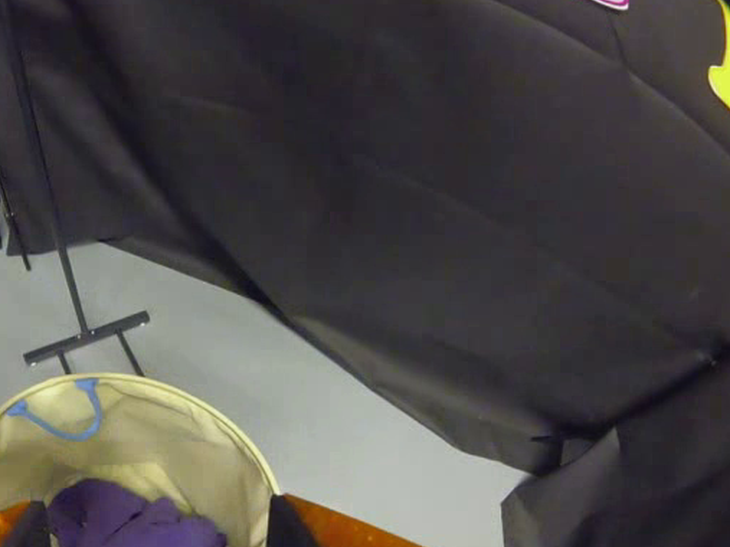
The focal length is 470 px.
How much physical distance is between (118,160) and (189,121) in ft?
0.74

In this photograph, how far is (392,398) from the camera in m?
1.04

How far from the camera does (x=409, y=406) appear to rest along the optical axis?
3.436 ft

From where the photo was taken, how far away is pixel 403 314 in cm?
86.7

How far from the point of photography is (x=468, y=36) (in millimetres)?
501

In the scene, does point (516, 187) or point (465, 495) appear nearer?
point (516, 187)

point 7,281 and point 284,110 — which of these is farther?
point 7,281

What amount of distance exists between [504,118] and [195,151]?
19.97 inches

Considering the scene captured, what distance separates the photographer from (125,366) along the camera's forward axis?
0.86 m

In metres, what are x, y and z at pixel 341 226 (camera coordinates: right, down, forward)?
(-0.036, -0.086, 0.766)

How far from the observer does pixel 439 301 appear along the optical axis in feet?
2.69

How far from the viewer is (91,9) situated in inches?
21.30

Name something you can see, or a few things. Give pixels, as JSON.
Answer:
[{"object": "hamper", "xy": [108, 406]}]

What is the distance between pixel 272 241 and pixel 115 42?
485 millimetres

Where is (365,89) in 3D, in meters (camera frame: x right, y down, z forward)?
(0.024, -0.279, 0.594)

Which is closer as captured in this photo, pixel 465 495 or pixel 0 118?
pixel 0 118

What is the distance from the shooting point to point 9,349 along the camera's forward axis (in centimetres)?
77.2

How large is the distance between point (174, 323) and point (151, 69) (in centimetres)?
62.8
